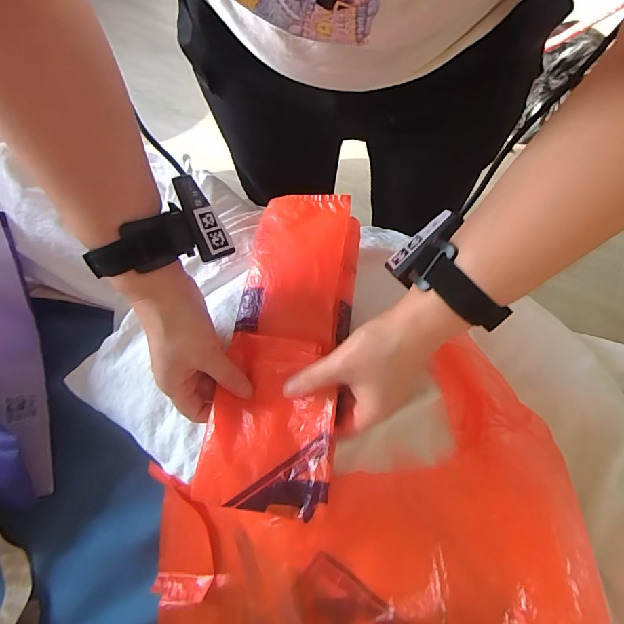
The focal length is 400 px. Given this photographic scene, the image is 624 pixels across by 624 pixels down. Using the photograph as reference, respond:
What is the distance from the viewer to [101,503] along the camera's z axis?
43.7 centimetres

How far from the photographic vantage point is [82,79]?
249mm

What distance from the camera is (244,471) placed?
303 mm

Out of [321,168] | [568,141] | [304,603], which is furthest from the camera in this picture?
[321,168]

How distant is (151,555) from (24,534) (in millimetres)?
140

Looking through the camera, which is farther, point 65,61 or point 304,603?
point 304,603

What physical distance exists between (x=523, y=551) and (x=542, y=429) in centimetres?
9.8

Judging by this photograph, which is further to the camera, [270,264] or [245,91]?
[245,91]

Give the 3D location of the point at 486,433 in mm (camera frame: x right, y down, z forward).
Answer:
(149, 104, 340)

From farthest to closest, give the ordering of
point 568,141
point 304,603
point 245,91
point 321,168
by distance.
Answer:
1. point 321,168
2. point 245,91
3. point 304,603
4. point 568,141

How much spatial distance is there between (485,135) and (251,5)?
37.5cm

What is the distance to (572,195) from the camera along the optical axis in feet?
0.734

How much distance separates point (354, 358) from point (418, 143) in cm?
41.5

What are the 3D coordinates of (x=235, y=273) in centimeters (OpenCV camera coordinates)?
(-8.0, -4.1, 41.6)

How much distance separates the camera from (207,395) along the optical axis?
1.120 feet

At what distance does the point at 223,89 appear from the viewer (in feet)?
1.552

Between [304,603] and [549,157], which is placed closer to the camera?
[549,157]

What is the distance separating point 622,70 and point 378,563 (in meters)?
0.365

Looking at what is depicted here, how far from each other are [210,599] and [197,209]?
1.205 feet

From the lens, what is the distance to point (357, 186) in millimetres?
1263

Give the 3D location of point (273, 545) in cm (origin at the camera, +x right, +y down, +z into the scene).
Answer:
(-3.2, 19.0, 32.4)

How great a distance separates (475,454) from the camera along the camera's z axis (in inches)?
13.27

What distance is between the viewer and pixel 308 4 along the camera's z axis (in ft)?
0.784
